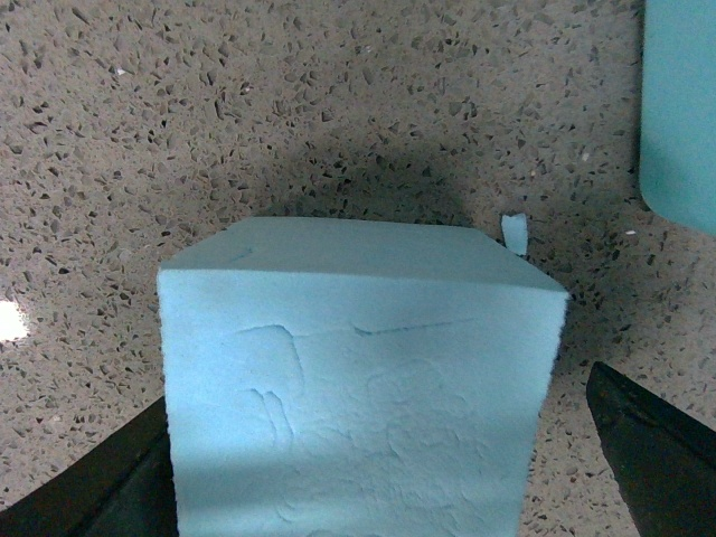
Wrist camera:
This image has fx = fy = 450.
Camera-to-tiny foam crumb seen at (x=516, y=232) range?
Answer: 11.4 cm
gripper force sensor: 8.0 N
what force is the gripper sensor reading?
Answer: 8.0 N
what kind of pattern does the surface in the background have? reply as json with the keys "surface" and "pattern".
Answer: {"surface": "grey-brown", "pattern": "speckled"}
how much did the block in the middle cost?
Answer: there's no way to tell its price from the photo.
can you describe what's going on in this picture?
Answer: a pale blue block with a dented, creased face sits in the middle of the view, above a speckled grey-brown surface. dark gripper fingers show at the lower left and lower right, on either side of it. part of a smooth teal object pokes in at the upper right, and a few small light bits are scattered around.
